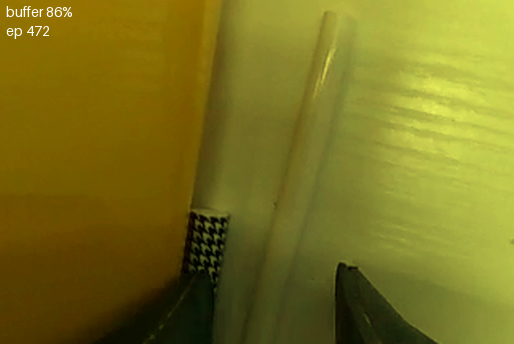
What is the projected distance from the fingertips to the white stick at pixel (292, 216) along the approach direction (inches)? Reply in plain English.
Approximately 0.6 inches.
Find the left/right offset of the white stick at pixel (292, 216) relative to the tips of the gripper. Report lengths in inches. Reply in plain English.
From here, 0.2 inches right.
